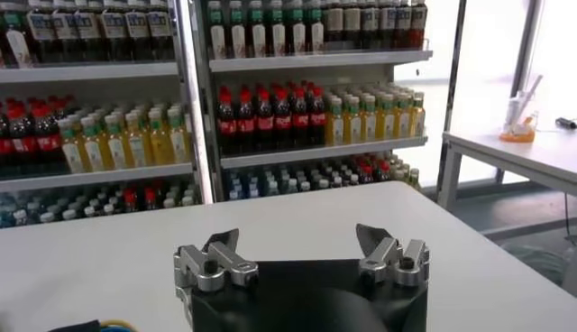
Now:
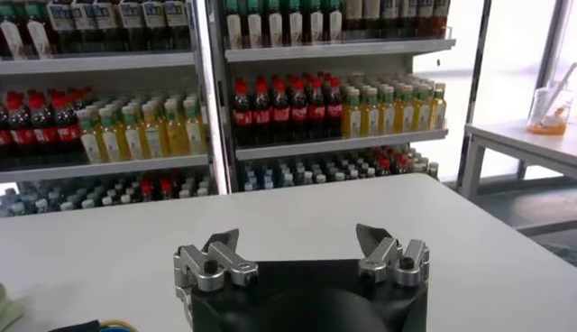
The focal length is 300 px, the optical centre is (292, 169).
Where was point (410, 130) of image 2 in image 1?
[391, 137]
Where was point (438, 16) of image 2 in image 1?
[416, 29]
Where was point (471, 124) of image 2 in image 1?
[448, 131]
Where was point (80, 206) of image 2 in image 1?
[61, 216]
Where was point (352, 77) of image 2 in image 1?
[335, 86]
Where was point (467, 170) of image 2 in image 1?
[446, 176]
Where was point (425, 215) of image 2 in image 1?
[401, 222]
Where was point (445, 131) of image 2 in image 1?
[425, 138]
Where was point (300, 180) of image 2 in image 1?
[285, 188]
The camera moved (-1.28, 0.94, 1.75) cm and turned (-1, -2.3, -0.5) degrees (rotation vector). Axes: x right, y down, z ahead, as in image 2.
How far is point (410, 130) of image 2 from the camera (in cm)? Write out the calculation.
In image 1: (391, 137)
Lens distortion: small
Corrected for the turn = (391, 137) rotated by (1, 2.3, 0.5) degrees = (405, 132)
Disparity in x = 405 - 410 = -5 px, too small to triangulate
Depth ≈ 122.7 cm
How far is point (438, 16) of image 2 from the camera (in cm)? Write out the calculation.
In image 1: (416, 29)
Lens distortion: small
Corrected for the turn = (416, 29) rotated by (1, 2.3, 0.5) degrees = (433, 21)
Disparity in x = 433 - 438 = -5 px, too small to triangulate
Depth ≈ 113.0 cm
